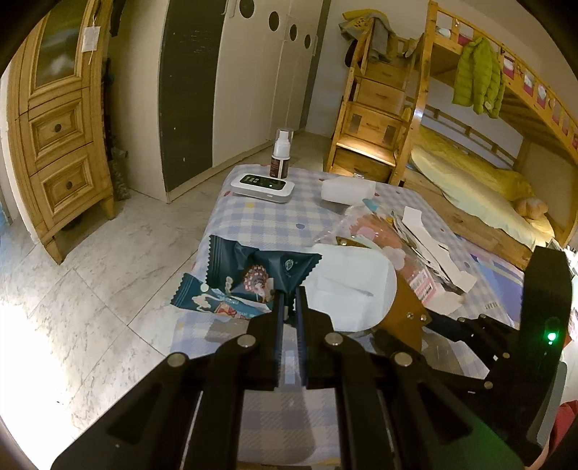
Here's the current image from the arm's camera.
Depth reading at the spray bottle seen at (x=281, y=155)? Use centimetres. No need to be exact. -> 37
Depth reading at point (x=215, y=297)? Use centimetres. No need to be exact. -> 13
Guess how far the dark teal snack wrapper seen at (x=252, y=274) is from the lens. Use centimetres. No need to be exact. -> 13
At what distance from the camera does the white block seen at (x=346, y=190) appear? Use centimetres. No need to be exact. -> 31
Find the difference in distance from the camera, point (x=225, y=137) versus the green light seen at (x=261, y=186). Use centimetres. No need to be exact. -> 90
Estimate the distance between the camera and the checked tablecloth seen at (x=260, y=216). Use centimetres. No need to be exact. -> 30
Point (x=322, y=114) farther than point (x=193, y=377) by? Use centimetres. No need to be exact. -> 233
